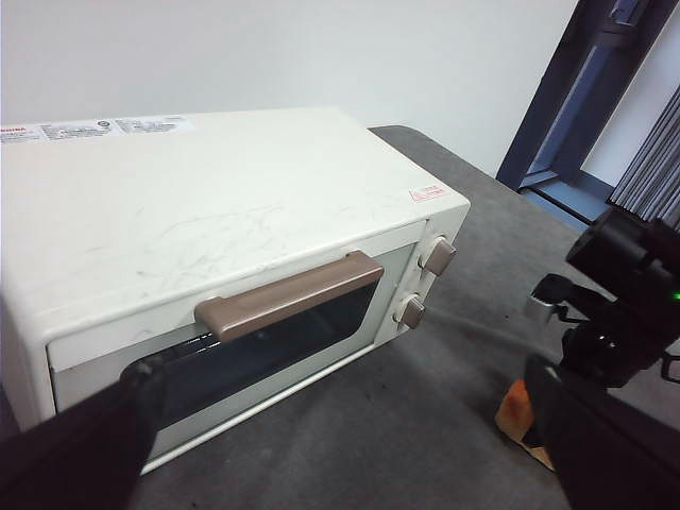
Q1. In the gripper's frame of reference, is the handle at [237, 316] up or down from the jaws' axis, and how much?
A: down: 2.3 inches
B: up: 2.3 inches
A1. A

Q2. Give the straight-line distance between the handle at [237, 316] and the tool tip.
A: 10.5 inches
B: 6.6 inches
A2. B

